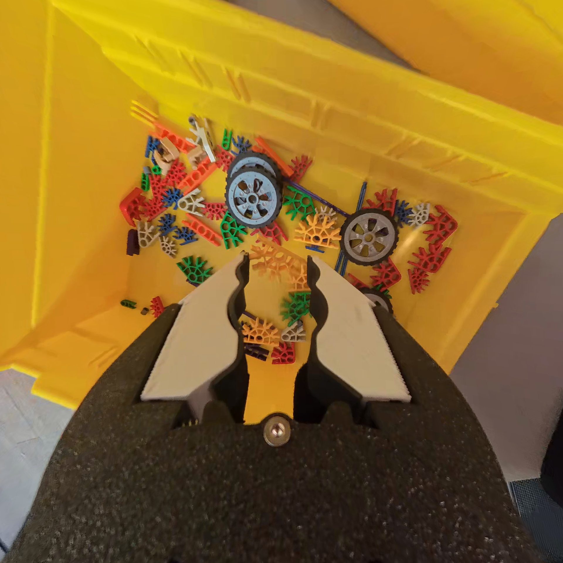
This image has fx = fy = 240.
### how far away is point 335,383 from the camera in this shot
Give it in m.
About 0.068m

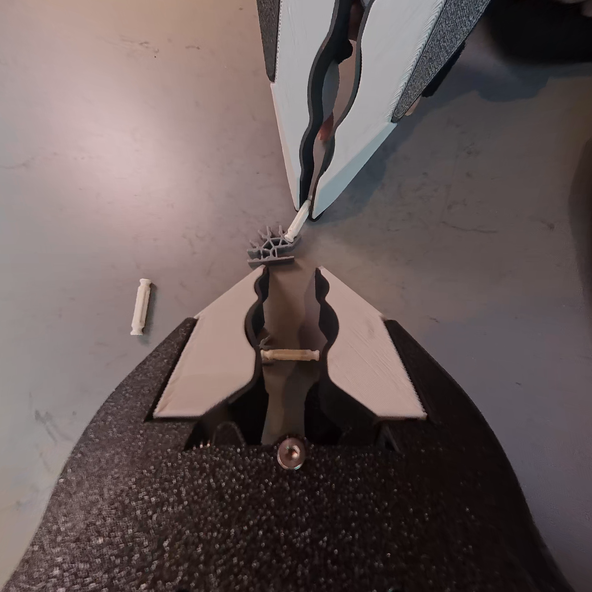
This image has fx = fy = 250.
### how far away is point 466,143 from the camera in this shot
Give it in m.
About 0.178m

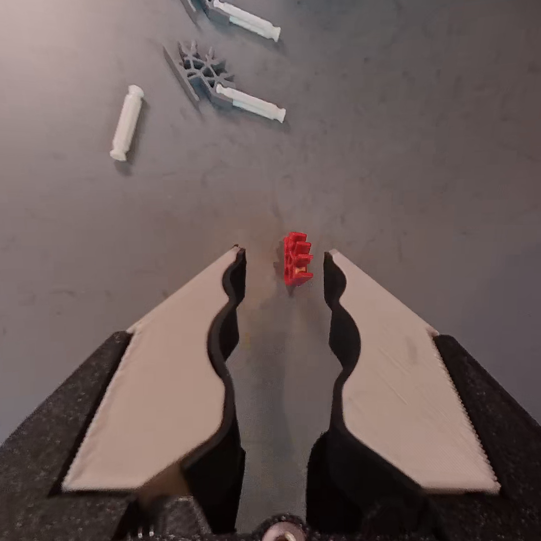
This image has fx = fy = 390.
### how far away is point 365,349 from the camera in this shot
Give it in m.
About 0.089m

